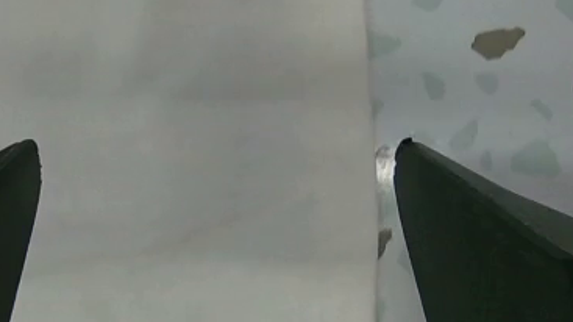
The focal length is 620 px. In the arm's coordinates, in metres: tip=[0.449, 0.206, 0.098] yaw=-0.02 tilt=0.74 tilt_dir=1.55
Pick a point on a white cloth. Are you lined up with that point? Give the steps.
White cloth: pixel (183, 75)
Spot straight below the gripper: (218, 104)
Error right in the picture ≈ -0.013 m
Error up in the picture ≈ 0.011 m
Picture right, in the arm's axes = (cos(yaw), sin(yaw)) = (cos(-0.02), sin(-0.02)) = (1.000, -0.020)
Picture up, in the arm's axes = (-sin(yaw), cos(yaw)) = (0.020, 1.000)
Move = error right · picture right + error up · picture up = -0.013 · (1.000, -0.020) + 0.011 · (0.020, 1.000) = (-0.013, 0.011) m
New position = tip + move = (0.449, 0.206) + (-0.013, 0.011) = (0.436, 0.217) m
Distance to move = √((-0.013)² + 0.011²) = 0.017 m
Lined up (within 0.02 m)? 0.017 < 0.02, so yes
